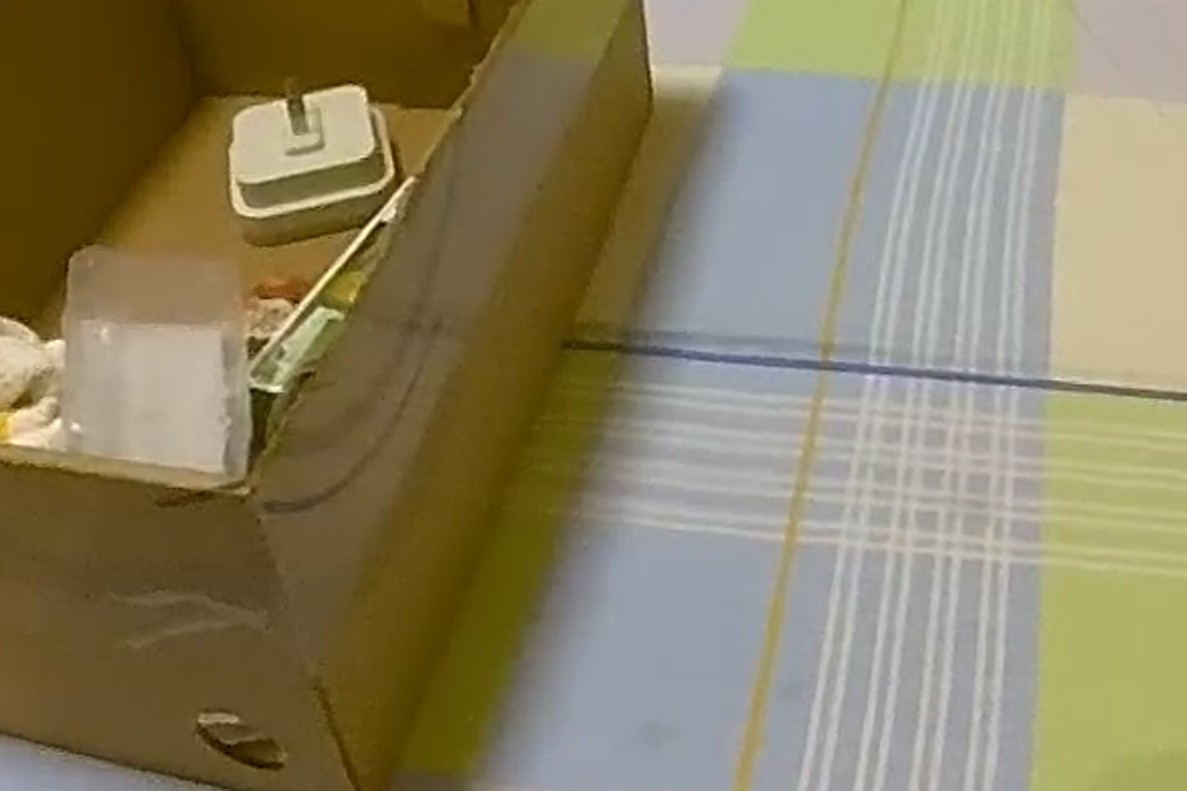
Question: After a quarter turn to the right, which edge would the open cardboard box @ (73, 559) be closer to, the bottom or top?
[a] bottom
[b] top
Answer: [b]

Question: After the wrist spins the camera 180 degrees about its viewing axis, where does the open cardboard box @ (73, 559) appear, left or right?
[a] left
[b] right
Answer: [b]

